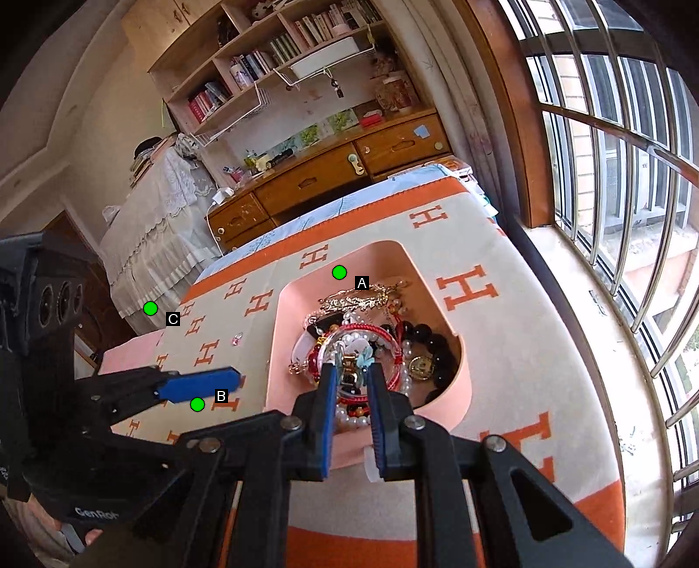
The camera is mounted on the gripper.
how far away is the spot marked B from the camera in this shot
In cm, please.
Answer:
The spot marked B sits about 27.1 centimeters away.
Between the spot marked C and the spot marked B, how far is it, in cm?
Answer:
Roughly 179.8 centimeters in a straight line.
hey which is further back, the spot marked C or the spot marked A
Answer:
The spot marked C is deeper.
